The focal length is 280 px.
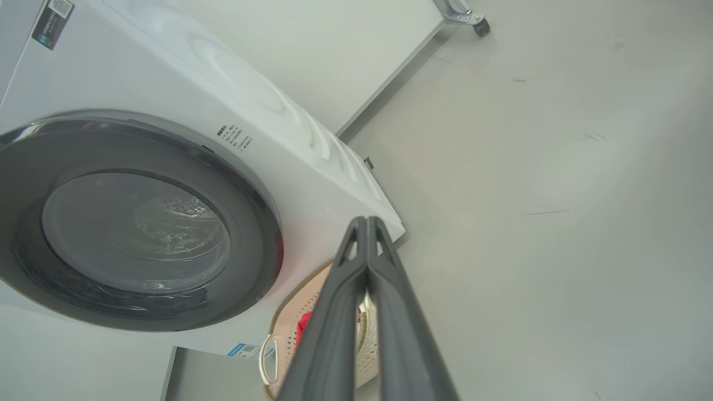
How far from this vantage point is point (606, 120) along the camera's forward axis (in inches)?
18.33

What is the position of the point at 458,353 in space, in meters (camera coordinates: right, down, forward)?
(0.177, 0.229, 0.465)

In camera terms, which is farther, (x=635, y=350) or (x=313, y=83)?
(x=313, y=83)

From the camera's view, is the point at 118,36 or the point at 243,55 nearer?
the point at 118,36

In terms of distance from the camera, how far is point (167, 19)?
1.545ft

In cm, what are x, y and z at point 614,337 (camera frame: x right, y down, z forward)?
(33.4, 15.0, 33.4)

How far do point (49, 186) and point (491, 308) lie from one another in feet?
2.340

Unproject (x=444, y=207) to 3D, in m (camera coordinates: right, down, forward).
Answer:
(0.210, -0.032, 0.644)

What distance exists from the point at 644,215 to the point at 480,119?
16.41 inches

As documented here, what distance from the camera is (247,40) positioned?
0.847 meters

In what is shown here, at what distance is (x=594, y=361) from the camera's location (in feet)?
1.108

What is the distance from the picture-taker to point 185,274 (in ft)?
1.926

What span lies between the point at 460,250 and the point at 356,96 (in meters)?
0.740

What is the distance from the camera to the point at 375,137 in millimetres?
1047

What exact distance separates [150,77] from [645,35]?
854 millimetres

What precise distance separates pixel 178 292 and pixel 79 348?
83.7cm

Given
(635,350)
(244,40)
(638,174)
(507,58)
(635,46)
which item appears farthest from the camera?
(244,40)

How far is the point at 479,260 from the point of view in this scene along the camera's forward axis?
519 mm

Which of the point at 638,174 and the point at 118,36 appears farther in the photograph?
the point at 638,174

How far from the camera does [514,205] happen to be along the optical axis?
1.707ft

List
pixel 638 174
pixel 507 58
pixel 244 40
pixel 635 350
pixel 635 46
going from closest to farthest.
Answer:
1. pixel 635 350
2. pixel 638 174
3. pixel 635 46
4. pixel 507 58
5. pixel 244 40

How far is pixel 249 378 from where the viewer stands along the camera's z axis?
859 millimetres

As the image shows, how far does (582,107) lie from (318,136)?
0.558 metres
